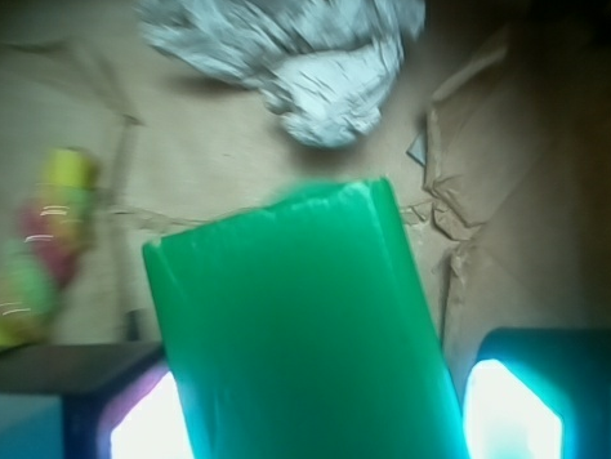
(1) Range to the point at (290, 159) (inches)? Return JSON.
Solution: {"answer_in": 5.7}
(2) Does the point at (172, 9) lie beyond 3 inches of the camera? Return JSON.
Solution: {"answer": true}
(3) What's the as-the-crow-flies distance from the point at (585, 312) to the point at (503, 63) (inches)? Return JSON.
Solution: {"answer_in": 3.7}
